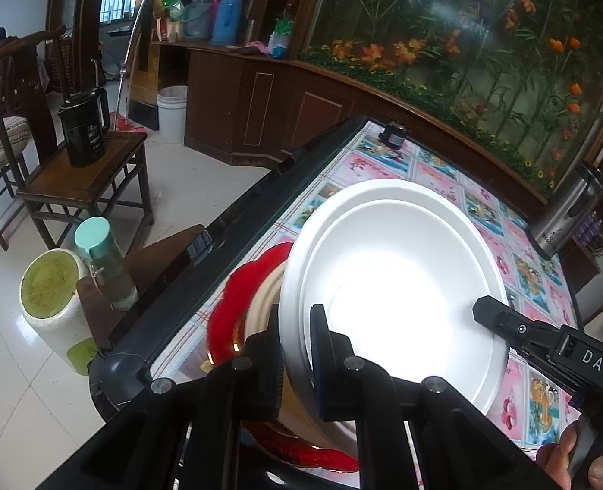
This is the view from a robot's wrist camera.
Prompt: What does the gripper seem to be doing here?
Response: It seems to be picking up or placing a white dish over other dishes on the table.

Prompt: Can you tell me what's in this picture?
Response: A black gripper is at a white dish above a table with a colorful patterned cover, in a tiled room with wooden furniture and a floral wall panel.

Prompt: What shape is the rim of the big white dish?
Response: Round.

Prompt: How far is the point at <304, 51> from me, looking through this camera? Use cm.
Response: 119.5 centimeters.

